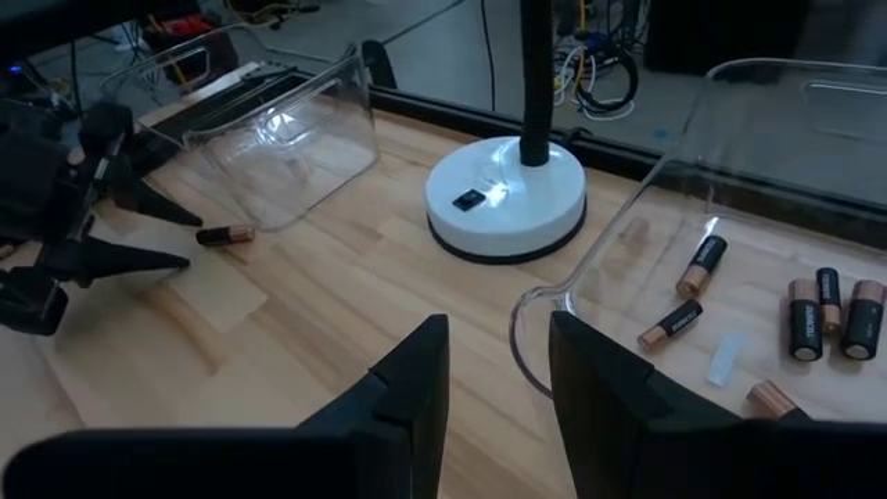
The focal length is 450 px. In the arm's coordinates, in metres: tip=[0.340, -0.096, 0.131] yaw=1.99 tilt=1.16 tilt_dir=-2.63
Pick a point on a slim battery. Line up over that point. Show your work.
Slim battery: at (707, 258)
Where the gripper would land: below the image
Gap right in the image ≈ 0.126 m
Gap up in the image ≈ 0.130 m
Image right, in the arm's axes = (cos(yaw), sin(yaw)) = (cos(1.99), sin(1.99)) = (-0.407, 0.913)
Image up, in the arm's axes = (-sin(yaw), cos(yaw)) = (-0.913, -0.407)
Move = gap right × image right + gap up × image up = 0.126 × (-0.407, 0.913) + 0.130 × (-0.913, -0.407) = (-0.170, 0.062) m
Goal = tip + move = (0.340, -0.096) + (-0.170, 0.062) = (0.170, -0.034) m
Distance to move = √((-0.170)² + 0.062²) = 0.181 m
Lined up before moving (within 0.02 m)? 0.181 ≥ 0.02, so no
